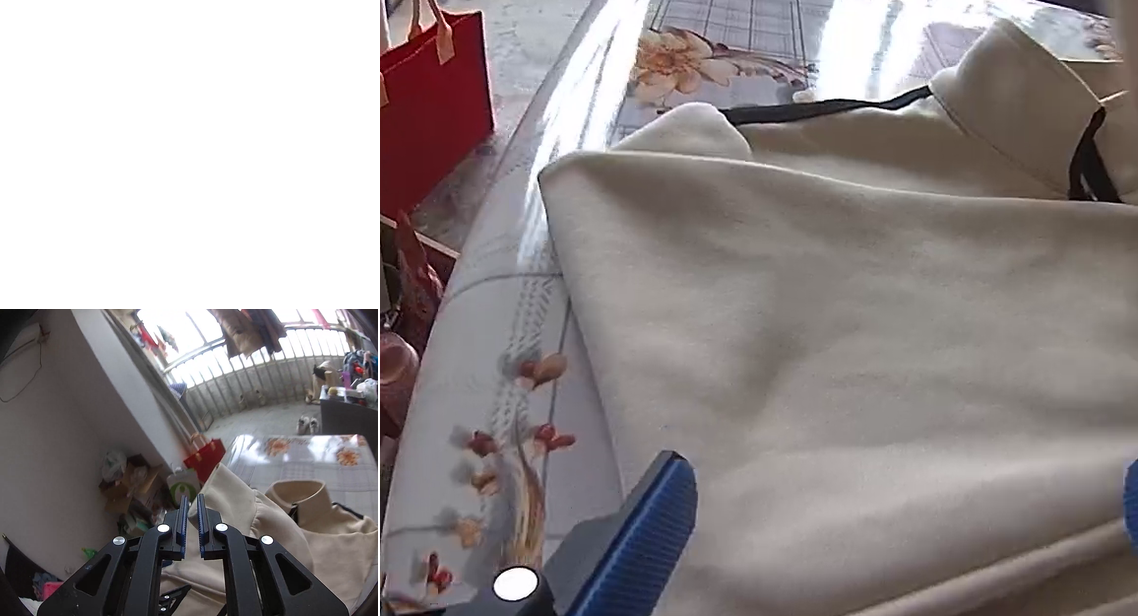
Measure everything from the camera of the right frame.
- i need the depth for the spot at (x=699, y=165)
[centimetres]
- 23.2 centimetres
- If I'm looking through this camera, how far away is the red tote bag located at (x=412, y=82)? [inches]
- 31.3 inches
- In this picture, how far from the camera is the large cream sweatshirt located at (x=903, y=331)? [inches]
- 7.8 inches
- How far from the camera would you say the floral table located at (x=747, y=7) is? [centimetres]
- 39.9 centimetres
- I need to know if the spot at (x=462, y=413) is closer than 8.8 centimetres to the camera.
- no
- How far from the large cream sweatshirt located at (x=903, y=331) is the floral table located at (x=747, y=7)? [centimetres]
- 30.7 centimetres
